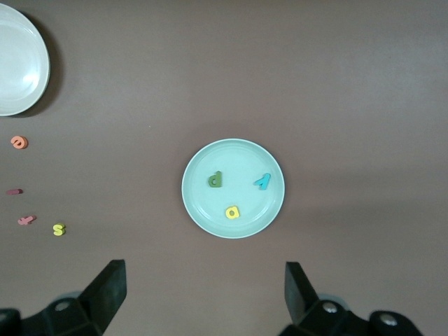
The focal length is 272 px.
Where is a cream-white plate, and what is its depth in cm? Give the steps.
Position in the image: (17, 60)
Opposite edges: (25, 16), (25, 110)
Apparent size = 110 - 16 = 94 px
Physical size ≈ 16.9 cm
Depth = focal length * physical size / apparent size = 272 * 16.9 / 94 = 48.9 cm
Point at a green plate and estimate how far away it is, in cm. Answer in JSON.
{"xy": [238, 157], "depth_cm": 53.4}
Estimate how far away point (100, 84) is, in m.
0.524
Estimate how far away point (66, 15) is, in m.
0.506
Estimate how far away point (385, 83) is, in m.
0.508
